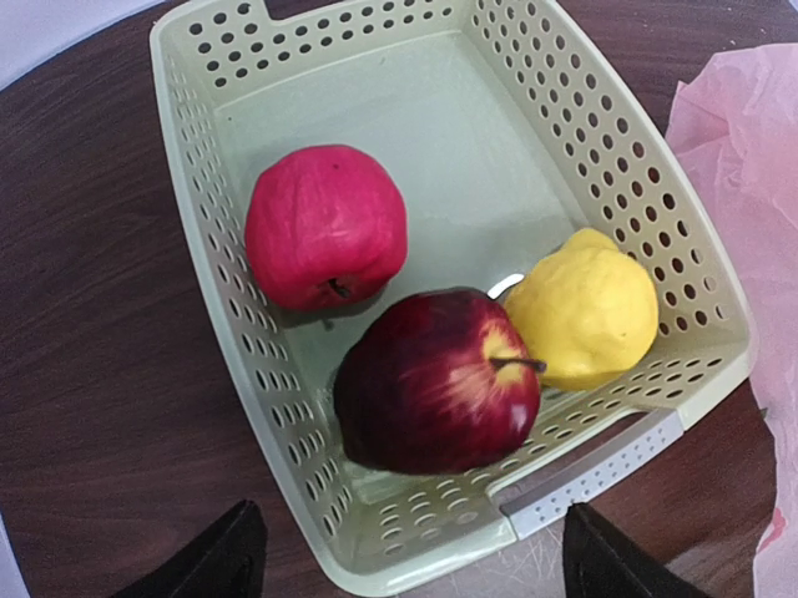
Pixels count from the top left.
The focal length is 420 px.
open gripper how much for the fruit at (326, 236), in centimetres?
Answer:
Around 6.9 cm across.
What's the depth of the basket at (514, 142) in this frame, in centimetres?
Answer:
Approximately 24.7 cm.
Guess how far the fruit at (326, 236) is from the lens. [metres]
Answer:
The depth is 0.156 m.
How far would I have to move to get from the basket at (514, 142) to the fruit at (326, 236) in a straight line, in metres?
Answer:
Approximately 0.155 m.
